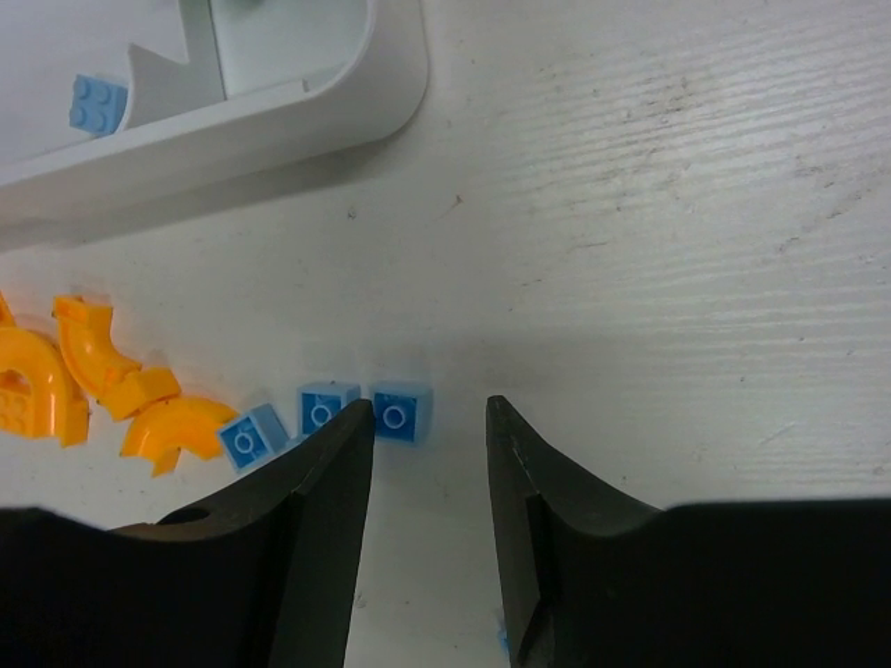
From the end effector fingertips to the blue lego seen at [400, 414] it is 1.4 centimetres.
